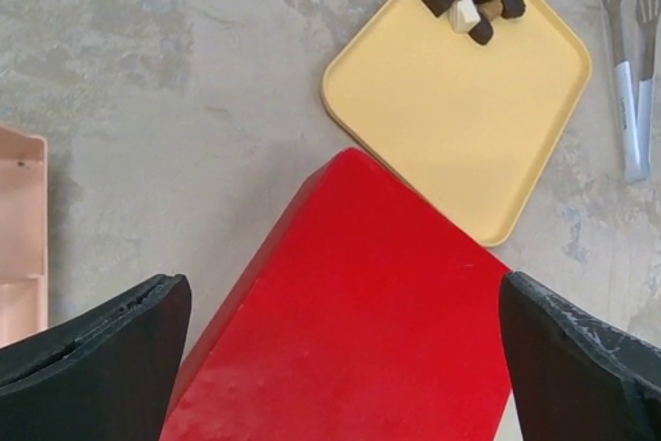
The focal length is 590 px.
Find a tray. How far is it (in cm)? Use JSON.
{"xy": [454, 106], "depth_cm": 55.6}
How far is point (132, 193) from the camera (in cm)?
39.6
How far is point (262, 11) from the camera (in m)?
0.487
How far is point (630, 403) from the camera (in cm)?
7.5
